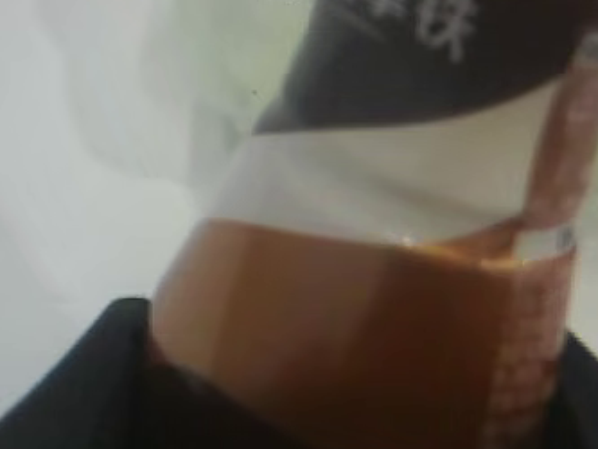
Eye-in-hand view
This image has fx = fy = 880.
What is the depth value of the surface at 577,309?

Roughly 27.5 cm from the viewpoint.

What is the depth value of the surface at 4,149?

Roughly 26.2 cm from the viewpoint.

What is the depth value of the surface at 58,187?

Roughly 25.7 cm from the viewpoint.

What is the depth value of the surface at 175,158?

Roughly 27.6 cm from the viewpoint.

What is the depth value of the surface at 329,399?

Roughly 9.2 cm from the viewpoint.

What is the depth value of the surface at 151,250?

Roughly 24.9 cm from the viewpoint.

